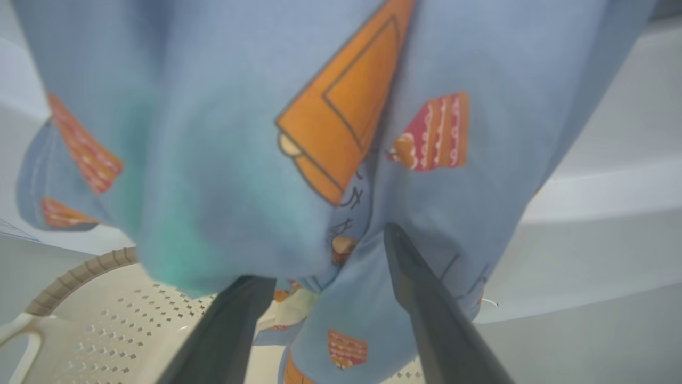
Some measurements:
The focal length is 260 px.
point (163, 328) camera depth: 27.9 cm
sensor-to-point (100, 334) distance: 22.9 cm
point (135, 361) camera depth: 27.1 cm
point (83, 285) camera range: 18.5 cm
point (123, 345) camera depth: 25.7 cm
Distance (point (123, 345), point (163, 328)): 3.7 cm
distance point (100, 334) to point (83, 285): 8.1 cm
